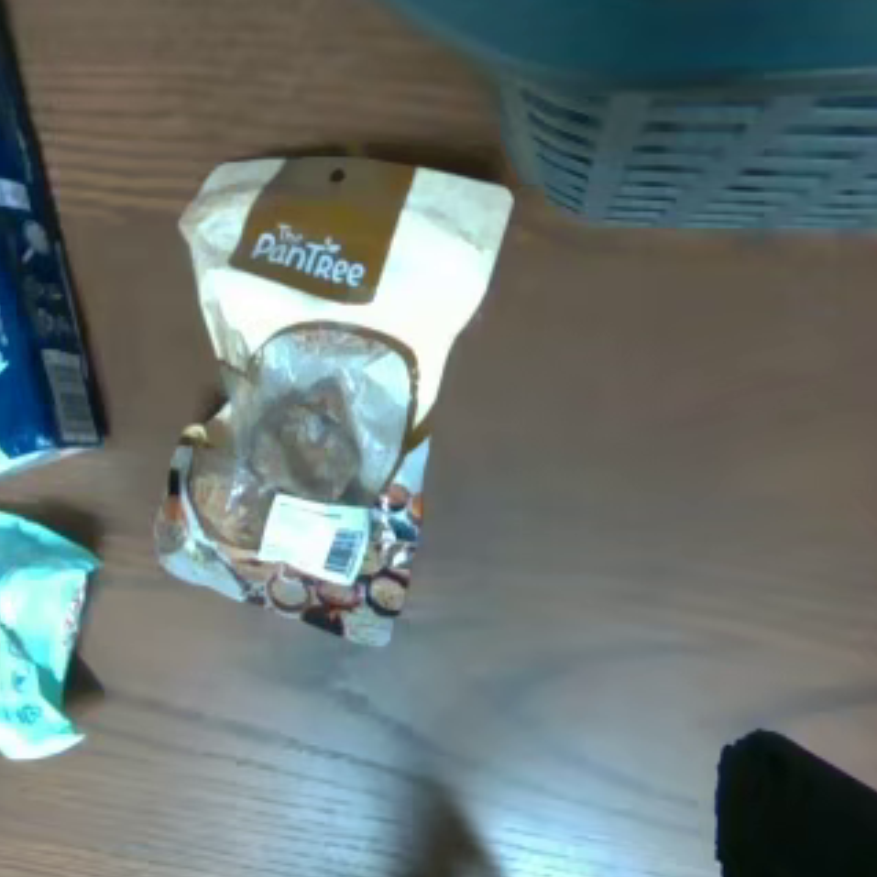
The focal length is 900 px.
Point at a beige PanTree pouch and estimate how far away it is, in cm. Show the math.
Location: (345, 243)
Edges: (243, 599), (360, 161)
Span in pixels = √((360 - 243)² + (599 - 161)²) = 453 px
Real span ≈ 20.9 cm
Depth = focal length · real span / span in pixels = 900 · 20.9 / 453 = 41.5 cm
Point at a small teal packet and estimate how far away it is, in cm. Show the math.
Location: (34, 567)
Edges: (13, 757), (35, 525)
Span in pixels = √((35 - 13)² + (757 - 525)²) = 233 px
Real span ≈ 11.5 cm
Depth = focal length · real span / span in pixels = 900 · 11.5 / 233 = 44.4 cm
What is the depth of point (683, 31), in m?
0.147
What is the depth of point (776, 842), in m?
0.083
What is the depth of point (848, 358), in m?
0.398
